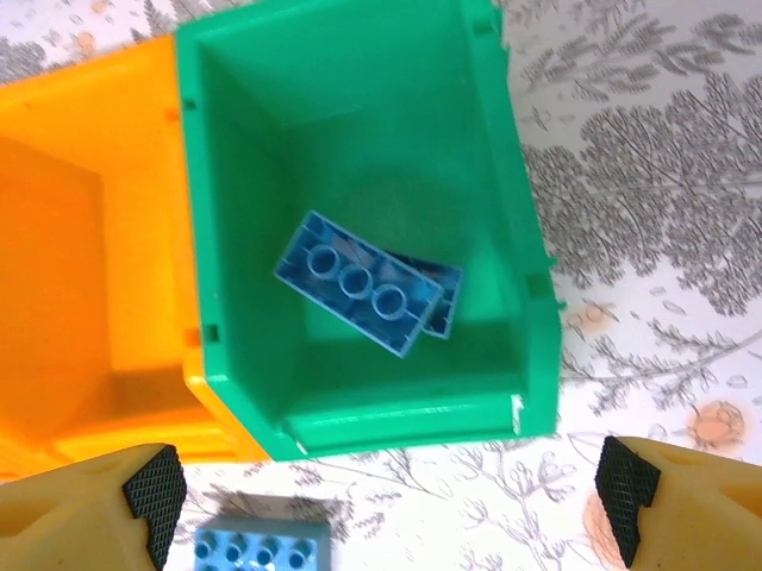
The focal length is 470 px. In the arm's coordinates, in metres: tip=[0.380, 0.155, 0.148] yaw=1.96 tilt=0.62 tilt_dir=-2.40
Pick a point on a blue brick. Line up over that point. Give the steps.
Blue brick: at (356, 283)
Going straight down, the gripper lands at: (443, 407)
Offset right in the picture ≈ -0.033 m
Offset up in the picture ≈ 0.049 m
Picture right, in the arm's axes = (cos(yaw), sin(yaw)) = (cos(1.96), sin(1.96)) = (-0.379, 0.925)
Picture up, in the arm's axes = (-sin(yaw), cos(yaw)) = (-0.925, -0.379)
Move = offset right * picture right + offset up * picture up = -0.033 * (-0.379, 0.925) + 0.049 * (-0.925, -0.379) = (-0.033, -0.049) m
Goal = tip + move = (0.380, 0.155) + (-0.033, -0.049) = (0.347, 0.106) m
Length of the move = sqrt((-0.033)^2 + (-0.049)^2) = 0.059 m
Already lined up (within 0.02 m)? 0.059 >= 0.02, so no
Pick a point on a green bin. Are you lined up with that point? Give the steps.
Green bin: at (356, 108)
Going straight down, the gripper lands at: (443, 407)
Offset right in the picture ≈ -0.045 m
Offset up in the picture ≈ 0.148 m
Picture right, in the arm's axes = (cos(yaw), sin(yaw)) = (cos(1.96), sin(1.96)) = (-0.379, 0.925)
Picture up, in the arm's axes = (-sin(yaw), cos(yaw)) = (-0.925, -0.379)
Move = offset right * picture right + offset up * picture up = -0.045 * (-0.379, 0.925) + 0.148 * (-0.925, -0.379) = (-0.120, -0.098) m
Goal = tip + move = (0.380, 0.155) + (-0.120, -0.098) = (0.260, 0.057) m
Length of the move = sqrt((-0.120)^2 + (-0.098)^2) = 0.155 m
Lined up (within 0.02 m)? 0.155 >= 0.02, so no
